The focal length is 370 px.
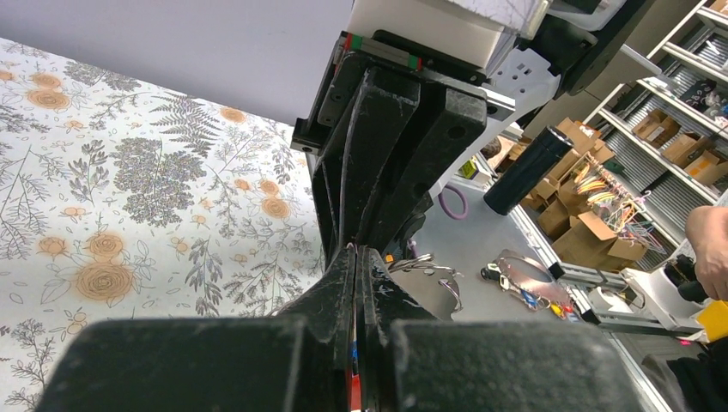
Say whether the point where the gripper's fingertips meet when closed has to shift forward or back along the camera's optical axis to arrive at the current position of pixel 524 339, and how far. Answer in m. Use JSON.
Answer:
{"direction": "back", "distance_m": 0.117}

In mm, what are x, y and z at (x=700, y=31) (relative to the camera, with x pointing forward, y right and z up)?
(3128, 2861, 1524)

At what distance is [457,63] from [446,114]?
25 millimetres

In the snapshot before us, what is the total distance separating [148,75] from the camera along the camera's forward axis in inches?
23.04

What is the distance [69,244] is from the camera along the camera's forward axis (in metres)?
0.337

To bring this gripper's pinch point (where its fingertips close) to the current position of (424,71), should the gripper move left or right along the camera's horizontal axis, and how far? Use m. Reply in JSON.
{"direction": "right", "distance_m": 0.025}

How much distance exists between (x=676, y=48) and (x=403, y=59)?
4.318m

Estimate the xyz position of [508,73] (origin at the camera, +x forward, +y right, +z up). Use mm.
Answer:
(423, 164, 157)

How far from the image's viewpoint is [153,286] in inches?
13.65

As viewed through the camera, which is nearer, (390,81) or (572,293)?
(390,81)

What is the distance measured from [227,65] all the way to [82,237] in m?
0.374

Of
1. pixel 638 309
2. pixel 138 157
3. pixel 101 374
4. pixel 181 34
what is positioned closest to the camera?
pixel 101 374

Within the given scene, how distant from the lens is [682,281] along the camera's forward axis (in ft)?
2.669

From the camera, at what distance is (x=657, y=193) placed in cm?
334.0

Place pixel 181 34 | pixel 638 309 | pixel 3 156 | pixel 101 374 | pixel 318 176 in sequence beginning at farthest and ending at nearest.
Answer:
pixel 638 309 → pixel 181 34 → pixel 3 156 → pixel 318 176 → pixel 101 374

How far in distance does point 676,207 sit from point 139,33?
403.6 cm

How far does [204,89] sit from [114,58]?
0.430 feet

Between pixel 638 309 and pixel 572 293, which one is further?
pixel 638 309

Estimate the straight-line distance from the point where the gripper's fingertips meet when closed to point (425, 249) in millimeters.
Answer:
468

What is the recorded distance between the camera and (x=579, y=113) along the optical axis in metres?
3.952

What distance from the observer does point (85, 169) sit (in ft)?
1.318

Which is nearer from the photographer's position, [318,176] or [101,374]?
[101,374]

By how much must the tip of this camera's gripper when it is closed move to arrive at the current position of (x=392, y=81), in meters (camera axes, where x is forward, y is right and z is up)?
(-0.011, 0.012, 0.067)

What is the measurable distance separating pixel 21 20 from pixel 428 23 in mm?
637

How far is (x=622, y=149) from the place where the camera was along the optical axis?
11.963 ft

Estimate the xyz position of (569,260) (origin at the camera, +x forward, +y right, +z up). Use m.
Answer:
(2.733, 1.519, -0.378)

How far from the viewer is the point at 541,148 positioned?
0.757 m
